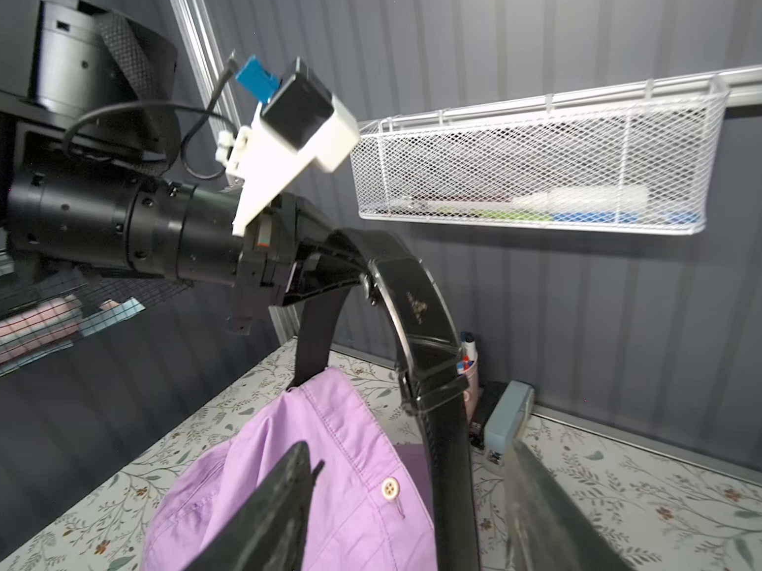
<question>The button located at column 390, row 488: how far above or below the gripper axis, as the wrist camera sees it in centimeters? Count down as positive.</question>
<answer>14.9</answer>
<question>How far ahead, along the approach direction, is the button located at column 390, row 488 from the gripper fingers in centimeters?</question>
<answer>8.5</answer>
<question>Determine the left-right offset of the button located at column 390, row 488 from the fingertips. Answer in centimeters. Use signs: + is left.</question>
<answer>1.7</answer>
